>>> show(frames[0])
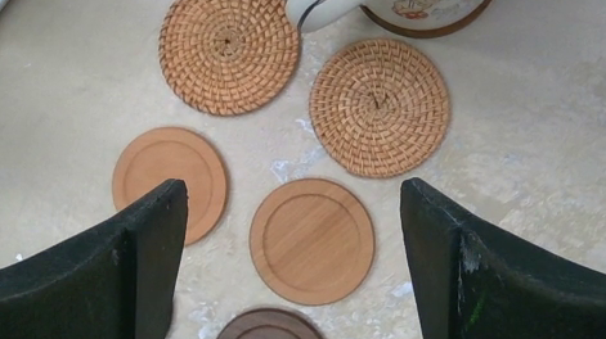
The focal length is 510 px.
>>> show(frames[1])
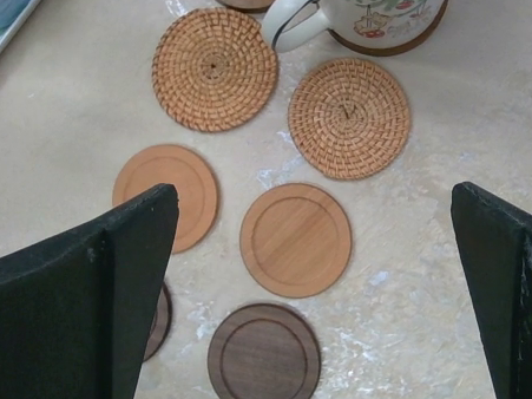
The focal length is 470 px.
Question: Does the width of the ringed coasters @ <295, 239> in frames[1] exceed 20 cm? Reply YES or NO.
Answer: NO

